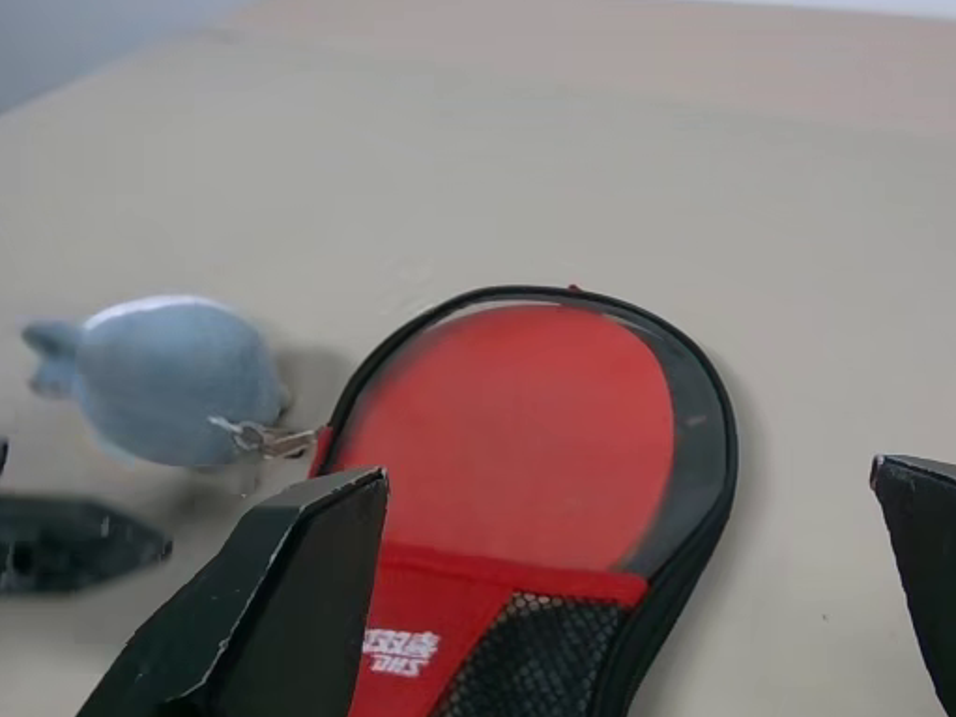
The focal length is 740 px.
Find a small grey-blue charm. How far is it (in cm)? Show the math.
Pixel: (152, 377)
Opposite edges: (156, 296), (156, 463)
Apparent span = 463 − 296 = 167 px
Actual span ≈ 6.7 cm
Depth = focal length × actual span ÷ apparent span = 740 × 6.7 ÷ 167 = 29.7 cm
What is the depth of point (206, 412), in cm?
29.2
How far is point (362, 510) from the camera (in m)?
0.092
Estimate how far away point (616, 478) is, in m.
0.283
